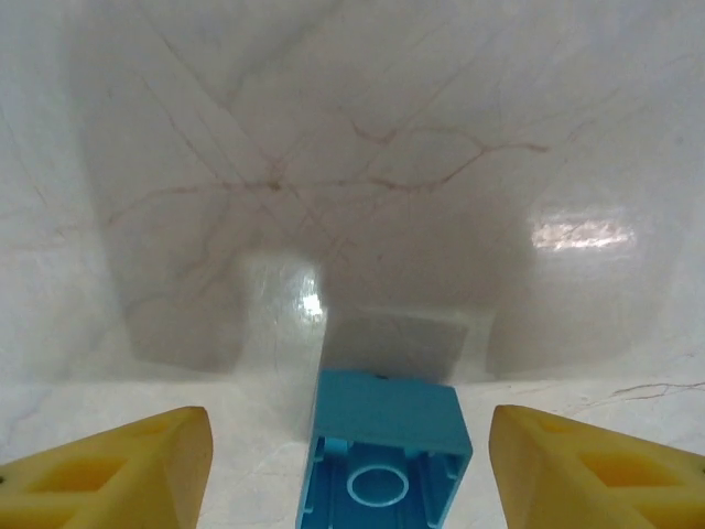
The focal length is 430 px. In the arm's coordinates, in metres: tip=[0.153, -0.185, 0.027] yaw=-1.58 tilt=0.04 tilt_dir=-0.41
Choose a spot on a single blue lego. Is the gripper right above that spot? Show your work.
Single blue lego: pixel (387, 452)
Going straight down, the gripper lands at: (349, 429)
Gap right in the picture ≈ 0.007 m
Gap up in the picture ≈ -0.002 m
Picture right, in the arm's axes = (cos(yaw), sin(yaw)) = (cos(-1.58), sin(-1.58)) = (-0.009, -1.000)
Picture up, in the arm's axes = (-sin(yaw), cos(yaw)) = (1.000, -0.009)
Move = gap right × picture right + gap up × picture up = 0.007 × (-0.009, -1.000) + (-0.002) × (1.000, -0.009) = (-0.002, -0.007) m
New position = tip + move = (0.153, -0.185) + (-0.002, -0.007) = (0.151, -0.192) m
Length of the move = √((-0.002)² + (-0.007)²) = 0.007 m
Lined up (within 0.02 m)? 0.007 < 0.02, so yes
